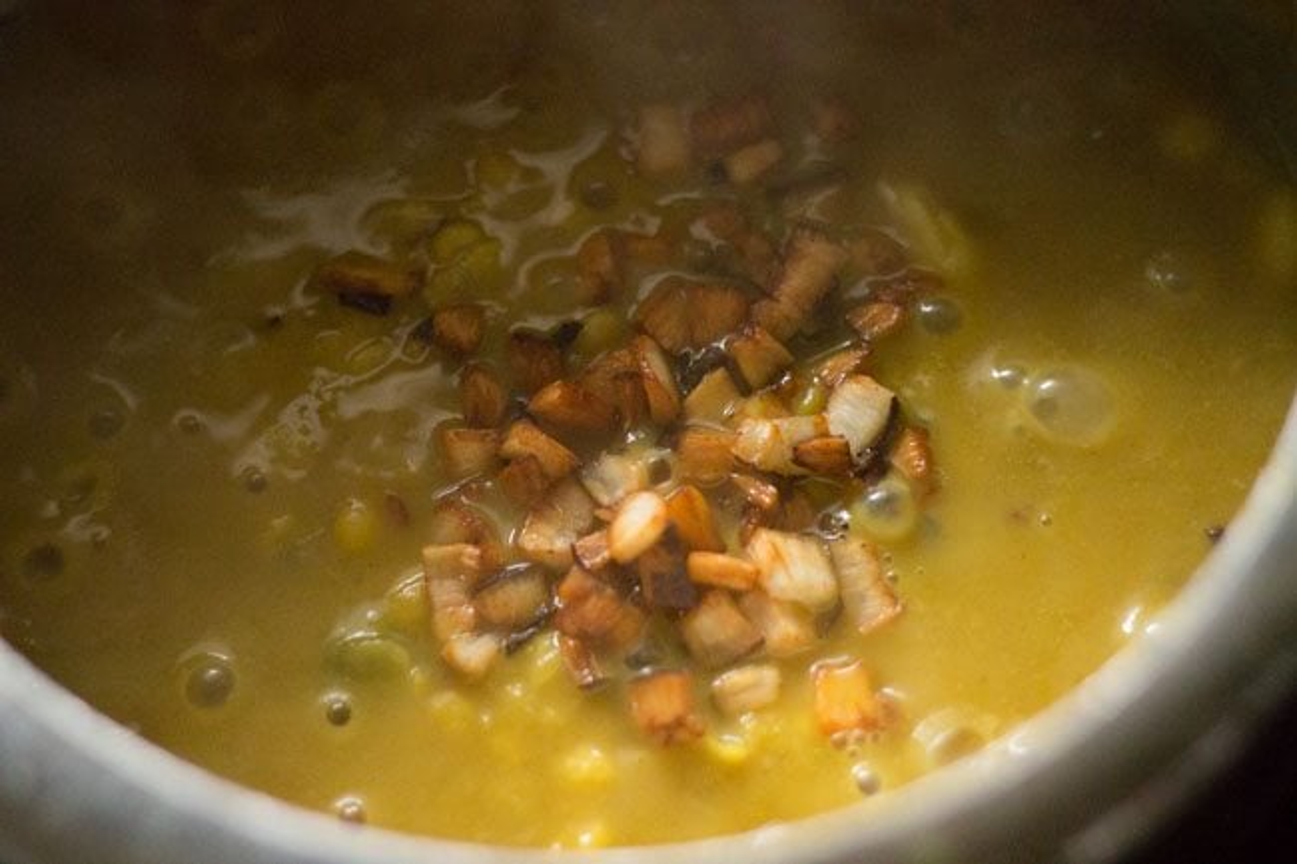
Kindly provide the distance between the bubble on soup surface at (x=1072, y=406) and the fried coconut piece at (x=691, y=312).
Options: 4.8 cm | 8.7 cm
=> 4.8 cm
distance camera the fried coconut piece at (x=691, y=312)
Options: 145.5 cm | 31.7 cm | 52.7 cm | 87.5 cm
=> 31.7 cm
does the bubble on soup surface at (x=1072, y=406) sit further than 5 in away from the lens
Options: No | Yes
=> Yes
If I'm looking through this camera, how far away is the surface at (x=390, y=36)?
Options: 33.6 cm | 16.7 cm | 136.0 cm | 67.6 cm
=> 33.6 cm
